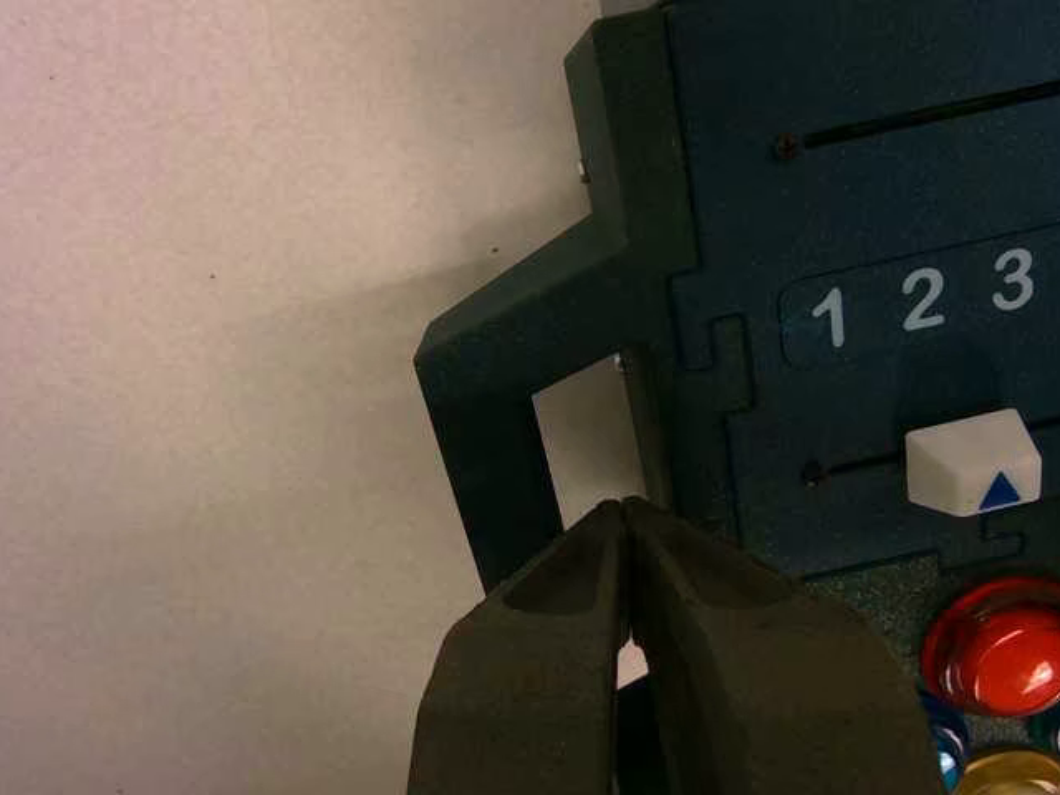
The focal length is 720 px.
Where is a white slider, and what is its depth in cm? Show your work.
Location: (971, 462)
Edge pixels: (960, 419), (983, 514)
Size in the image = sqrt((983 - 960)^2 + (514 - 419)^2) = 98 px
Real size ≈ 1.6 cm
Distance from the camera = focal length * real size / size in the image = 720 * 1.6 / 98 = 11.8 cm
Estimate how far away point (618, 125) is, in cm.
10.1
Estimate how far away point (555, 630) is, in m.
0.083
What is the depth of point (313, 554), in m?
0.225
